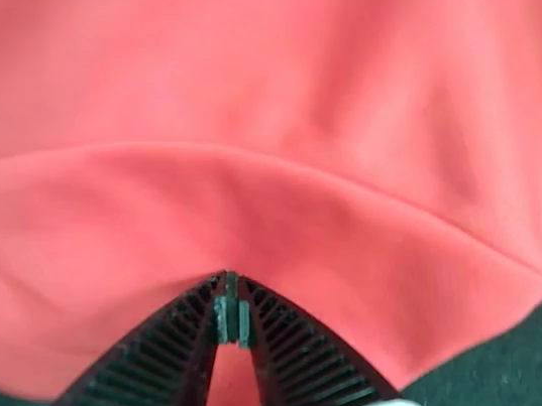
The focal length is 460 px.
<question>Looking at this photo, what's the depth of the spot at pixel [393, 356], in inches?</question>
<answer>5.2 inches</answer>
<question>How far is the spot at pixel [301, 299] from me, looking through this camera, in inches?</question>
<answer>5.1 inches</answer>
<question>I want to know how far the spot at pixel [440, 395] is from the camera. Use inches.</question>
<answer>5.9 inches</answer>
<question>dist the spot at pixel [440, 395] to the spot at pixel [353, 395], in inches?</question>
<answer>3.2 inches</answer>
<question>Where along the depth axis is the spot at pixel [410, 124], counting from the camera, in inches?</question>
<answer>5.2 inches</answer>
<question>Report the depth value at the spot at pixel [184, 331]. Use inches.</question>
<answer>4.1 inches</answer>
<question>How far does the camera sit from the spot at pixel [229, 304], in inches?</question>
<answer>4.7 inches</answer>
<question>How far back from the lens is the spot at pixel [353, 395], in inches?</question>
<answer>3.4 inches</answer>
